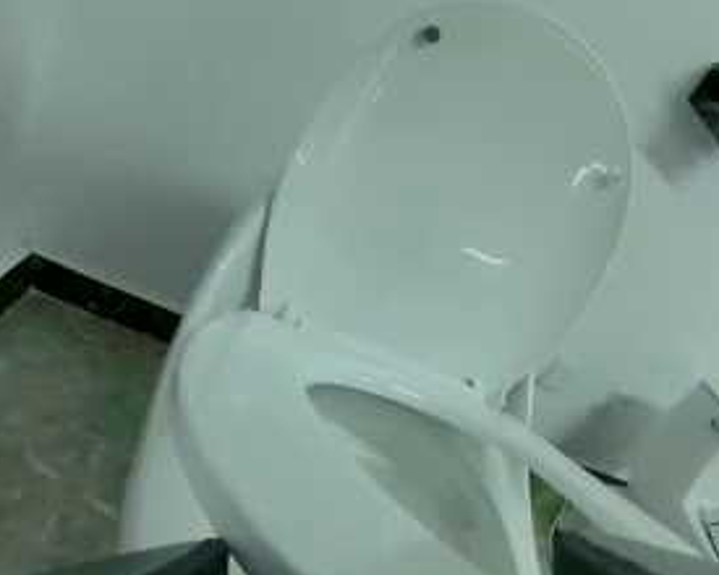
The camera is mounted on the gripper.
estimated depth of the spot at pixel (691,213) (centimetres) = 70
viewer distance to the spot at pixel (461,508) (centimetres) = 40
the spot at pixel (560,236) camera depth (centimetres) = 41
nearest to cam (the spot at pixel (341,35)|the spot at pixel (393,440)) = spot at pixel (393,440)
